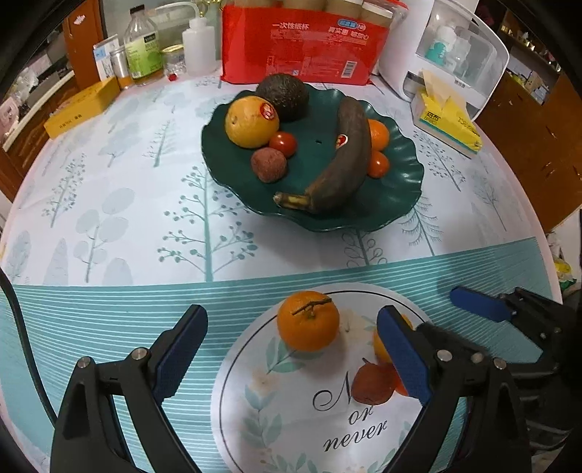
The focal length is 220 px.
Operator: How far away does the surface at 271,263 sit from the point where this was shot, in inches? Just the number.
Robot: 6.7
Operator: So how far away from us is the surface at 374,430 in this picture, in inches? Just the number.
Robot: 4.7
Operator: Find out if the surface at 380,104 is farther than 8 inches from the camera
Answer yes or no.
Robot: Yes.
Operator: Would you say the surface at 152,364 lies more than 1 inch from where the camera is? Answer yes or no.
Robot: Yes.
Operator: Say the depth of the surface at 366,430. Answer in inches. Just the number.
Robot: 4.7
